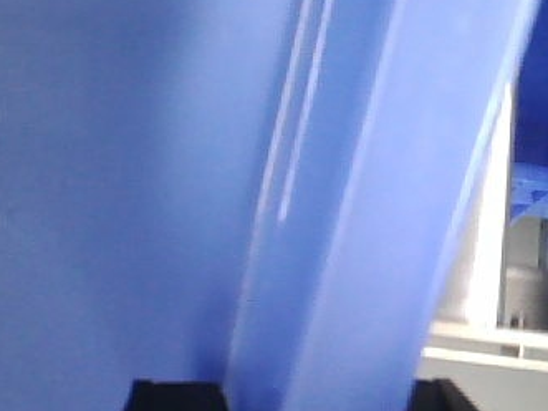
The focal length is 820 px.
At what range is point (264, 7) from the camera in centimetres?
18.5

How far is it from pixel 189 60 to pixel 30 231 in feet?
0.170

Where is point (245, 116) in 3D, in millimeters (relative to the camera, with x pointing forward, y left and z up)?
(178, 6, 19)

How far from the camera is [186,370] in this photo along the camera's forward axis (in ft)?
0.592

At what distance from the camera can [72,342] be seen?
179 millimetres

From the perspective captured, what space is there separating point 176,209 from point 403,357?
100 mm

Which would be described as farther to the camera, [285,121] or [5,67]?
[5,67]

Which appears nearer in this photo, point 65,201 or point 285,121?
point 285,121

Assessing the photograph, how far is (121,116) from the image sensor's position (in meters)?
0.186

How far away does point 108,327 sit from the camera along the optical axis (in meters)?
0.180

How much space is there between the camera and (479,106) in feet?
0.265

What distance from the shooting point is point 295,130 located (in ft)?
0.462

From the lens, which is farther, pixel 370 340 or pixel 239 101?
pixel 239 101

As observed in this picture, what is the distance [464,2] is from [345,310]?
3.4 cm

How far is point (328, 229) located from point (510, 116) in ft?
0.513

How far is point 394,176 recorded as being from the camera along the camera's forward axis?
0.280 feet

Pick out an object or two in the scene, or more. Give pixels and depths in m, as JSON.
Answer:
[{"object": "blue tray", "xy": [4, 143], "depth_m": 0.184}]

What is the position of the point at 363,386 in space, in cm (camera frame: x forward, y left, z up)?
(8.9, -1.0, -2.0)
